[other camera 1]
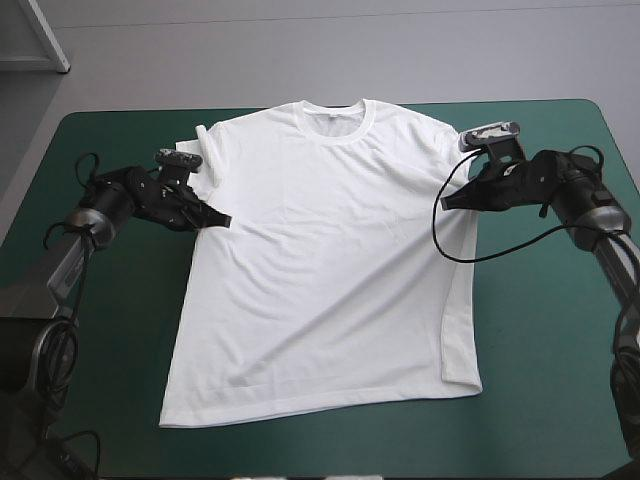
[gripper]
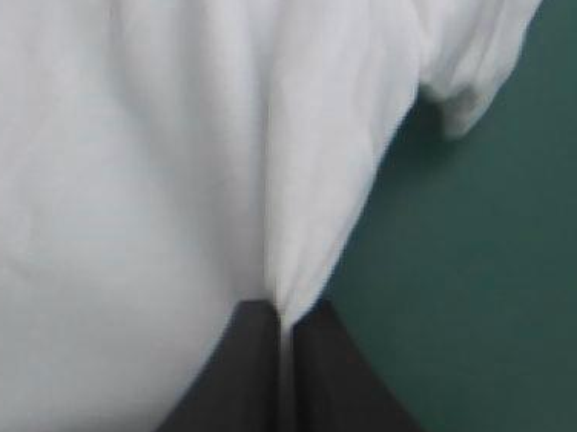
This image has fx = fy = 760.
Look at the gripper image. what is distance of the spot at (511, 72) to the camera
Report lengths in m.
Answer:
0.261
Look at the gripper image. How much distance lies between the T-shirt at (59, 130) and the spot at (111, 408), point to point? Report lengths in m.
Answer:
0.091
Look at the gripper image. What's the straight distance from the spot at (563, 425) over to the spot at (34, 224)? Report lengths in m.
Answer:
0.177
